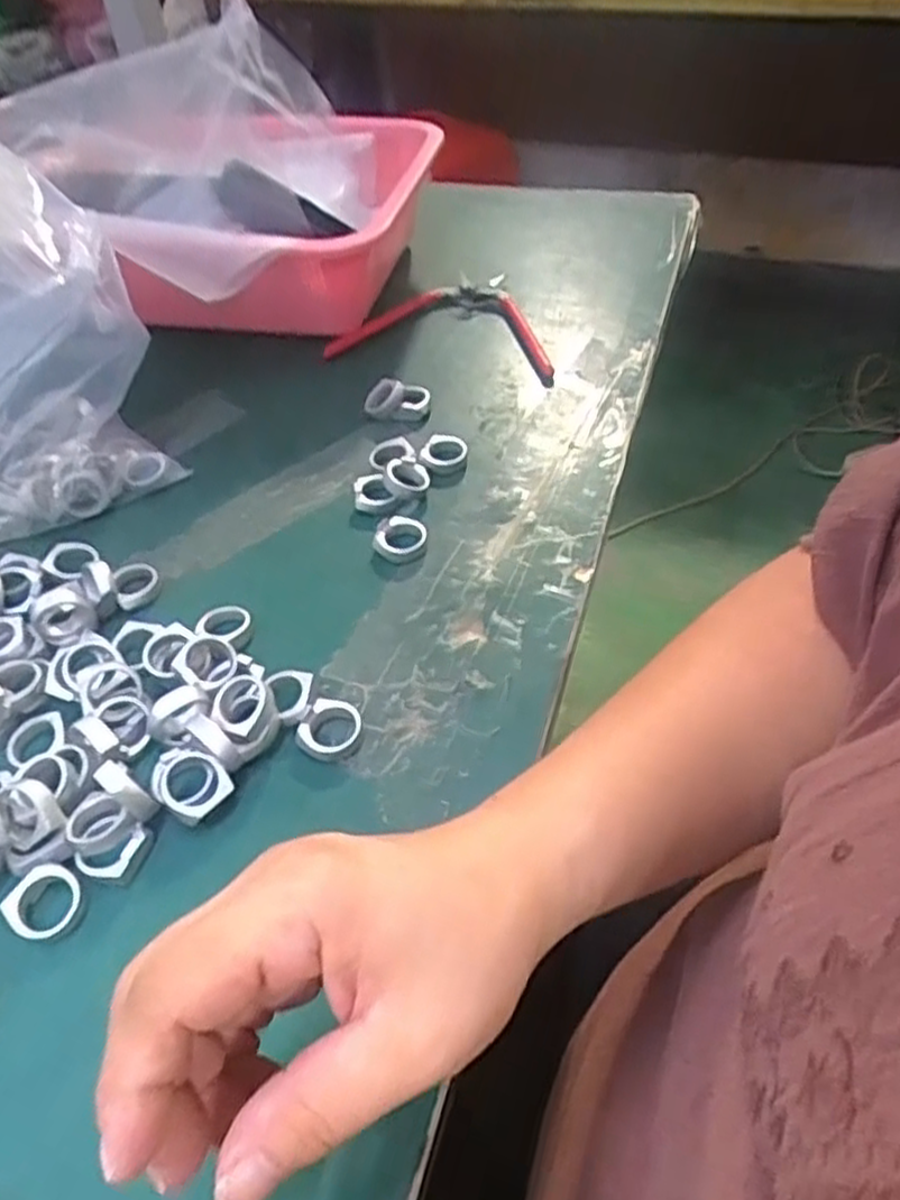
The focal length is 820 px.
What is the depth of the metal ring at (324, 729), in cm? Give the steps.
Opposite edges: (296, 729), (362, 729)
True size: about 2.8 cm
Apparent size = 362 - 296 = 66 px
Depth = focal length * true size / apparent size = 820 * 2.8 / 66 = 34.8 cm
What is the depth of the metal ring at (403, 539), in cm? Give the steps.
Opposite edges: (372, 540), (427, 539)
True size: about 2.8 cm
Apparent size = sqrt((427 - 372)^2 + (540 - 539)^2) = 55 px
Depth = focal length * true size / apparent size = 820 * 2.8 / 55 = 41.7 cm
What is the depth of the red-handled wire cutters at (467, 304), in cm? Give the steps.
Opposite edges: (324, 346), (555, 375)
True size: about 15.9 cm
Apparent size = sqrt((555 - 324)^2 + (375 - 346)^2) = 233 px
Depth = focal length * true size / apparent size = 820 * 15.9 / 233 = 56.0 cm
